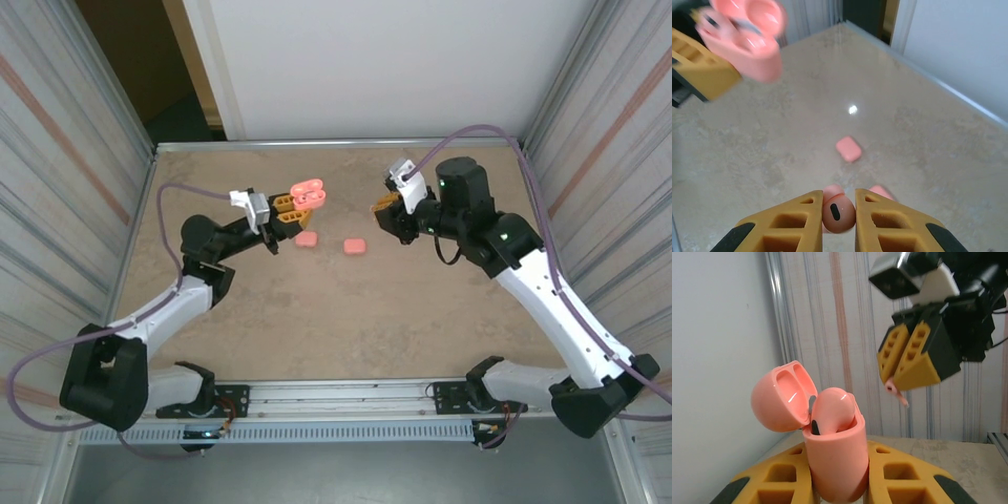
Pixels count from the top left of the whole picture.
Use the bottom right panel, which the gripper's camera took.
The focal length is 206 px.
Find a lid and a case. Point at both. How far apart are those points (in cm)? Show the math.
Lid: pixel (779, 396), depth ≈ 6.7 cm
Case: pixel (835, 462), depth ≈ 6.1 cm
Gap in the image plane ≈ 2.6 cm
Depth gap = 6.7 - 6.1 = 0.6 cm
Total distance = √(gap in the image plane² + depth gap²) = √(2.6² + 0.6²) = 2.7 cm
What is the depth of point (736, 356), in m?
0.707
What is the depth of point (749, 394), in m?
0.762
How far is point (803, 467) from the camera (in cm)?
6.8
